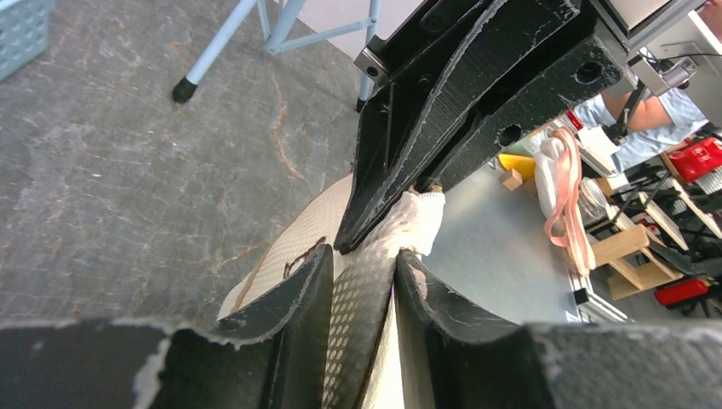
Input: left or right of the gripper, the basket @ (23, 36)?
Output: From what I can see, left.
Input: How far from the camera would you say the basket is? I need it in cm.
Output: Roughly 30.6cm.
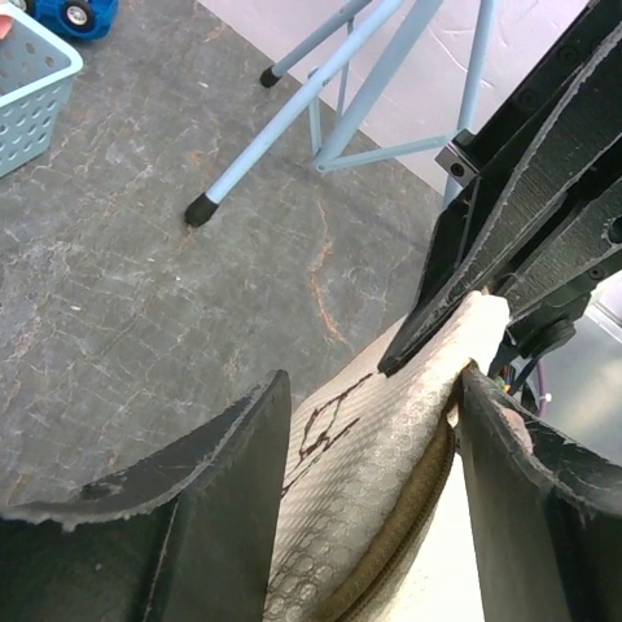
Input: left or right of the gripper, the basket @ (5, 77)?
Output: From what I can see, left.
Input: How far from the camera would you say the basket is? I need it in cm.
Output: Roughly 39.6cm.
